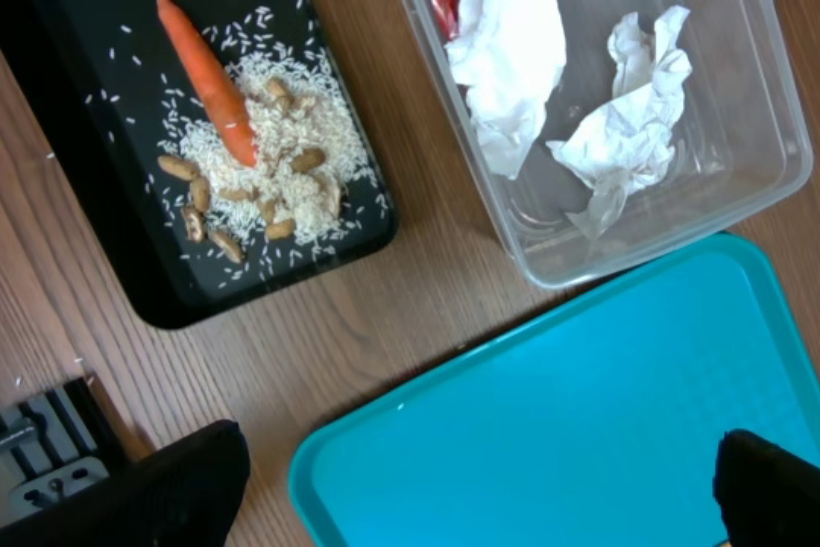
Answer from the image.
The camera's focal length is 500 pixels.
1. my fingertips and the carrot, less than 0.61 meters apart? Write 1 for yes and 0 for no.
1
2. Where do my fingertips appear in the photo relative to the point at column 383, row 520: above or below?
above
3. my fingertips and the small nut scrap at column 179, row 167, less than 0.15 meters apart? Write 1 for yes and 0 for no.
0
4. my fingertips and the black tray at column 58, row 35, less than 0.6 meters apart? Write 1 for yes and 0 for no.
1
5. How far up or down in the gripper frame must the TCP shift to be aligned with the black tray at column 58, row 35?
up 0.072 meters
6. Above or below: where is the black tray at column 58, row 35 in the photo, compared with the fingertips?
above
